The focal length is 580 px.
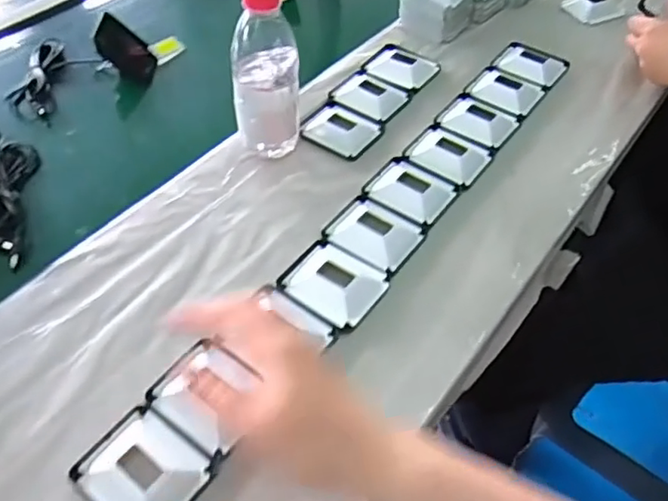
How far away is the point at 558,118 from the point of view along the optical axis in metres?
0.65

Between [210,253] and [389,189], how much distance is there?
180mm

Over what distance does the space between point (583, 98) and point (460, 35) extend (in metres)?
0.19

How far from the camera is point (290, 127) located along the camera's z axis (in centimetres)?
58.8

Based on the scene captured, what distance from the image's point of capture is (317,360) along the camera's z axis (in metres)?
0.31

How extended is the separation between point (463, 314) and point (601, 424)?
602mm

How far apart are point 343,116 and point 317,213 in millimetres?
134

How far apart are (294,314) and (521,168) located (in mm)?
290

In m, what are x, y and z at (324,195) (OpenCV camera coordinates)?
(-0.010, -0.055, 0.574)

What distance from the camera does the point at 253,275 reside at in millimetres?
508

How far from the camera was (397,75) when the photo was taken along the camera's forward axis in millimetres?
684

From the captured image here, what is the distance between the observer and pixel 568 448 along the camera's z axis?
1023mm

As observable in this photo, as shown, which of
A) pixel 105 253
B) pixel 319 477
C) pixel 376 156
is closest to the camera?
pixel 319 477

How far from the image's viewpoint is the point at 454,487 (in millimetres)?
281

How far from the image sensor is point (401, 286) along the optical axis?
1.654 feet

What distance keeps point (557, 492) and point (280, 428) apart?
1.02m

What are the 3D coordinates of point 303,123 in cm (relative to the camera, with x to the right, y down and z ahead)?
(-3.3, -14.0, 64.2)

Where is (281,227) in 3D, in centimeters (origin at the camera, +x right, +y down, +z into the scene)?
(-4.9, -2.2, 55.2)

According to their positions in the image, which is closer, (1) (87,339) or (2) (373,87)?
(1) (87,339)

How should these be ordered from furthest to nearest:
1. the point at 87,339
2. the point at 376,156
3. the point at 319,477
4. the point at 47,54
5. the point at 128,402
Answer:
1. the point at 47,54
2. the point at 376,156
3. the point at 87,339
4. the point at 128,402
5. the point at 319,477

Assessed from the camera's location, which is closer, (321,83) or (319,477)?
(319,477)

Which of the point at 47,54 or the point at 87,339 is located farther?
the point at 47,54

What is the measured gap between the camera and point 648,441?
90.4cm
